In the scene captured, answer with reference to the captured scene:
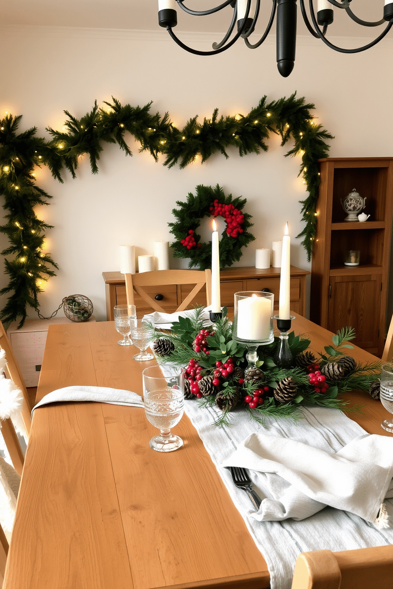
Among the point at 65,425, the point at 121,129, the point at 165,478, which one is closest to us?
the point at 165,478

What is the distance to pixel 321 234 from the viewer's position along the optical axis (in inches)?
141

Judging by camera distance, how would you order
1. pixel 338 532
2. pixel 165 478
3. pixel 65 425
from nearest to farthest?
pixel 338 532 → pixel 165 478 → pixel 65 425

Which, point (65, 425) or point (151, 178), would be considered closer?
point (65, 425)

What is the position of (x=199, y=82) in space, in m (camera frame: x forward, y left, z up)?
(3.43, -0.02, 1.56)

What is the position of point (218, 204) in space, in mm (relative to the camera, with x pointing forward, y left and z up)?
(3498, -162, 675)

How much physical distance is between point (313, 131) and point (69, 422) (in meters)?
3.15

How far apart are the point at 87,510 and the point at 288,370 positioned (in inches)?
21.9

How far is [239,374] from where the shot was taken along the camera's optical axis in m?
1.12

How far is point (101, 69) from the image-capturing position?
3281mm

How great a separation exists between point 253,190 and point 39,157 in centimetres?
159

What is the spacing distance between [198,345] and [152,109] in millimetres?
2650

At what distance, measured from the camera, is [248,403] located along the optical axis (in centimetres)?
109

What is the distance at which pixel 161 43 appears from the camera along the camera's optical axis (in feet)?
11.0

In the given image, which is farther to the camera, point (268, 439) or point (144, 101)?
point (144, 101)

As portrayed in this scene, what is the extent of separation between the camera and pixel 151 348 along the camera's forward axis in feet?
4.73

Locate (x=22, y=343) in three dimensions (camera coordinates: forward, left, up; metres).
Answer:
(3.12, 1.16, -0.33)

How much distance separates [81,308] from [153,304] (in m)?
1.23

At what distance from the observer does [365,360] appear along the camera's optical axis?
1.45m

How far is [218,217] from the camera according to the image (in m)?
3.61

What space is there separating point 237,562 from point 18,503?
1.25 ft

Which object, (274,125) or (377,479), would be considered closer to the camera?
(377,479)

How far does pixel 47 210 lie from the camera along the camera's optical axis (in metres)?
3.37
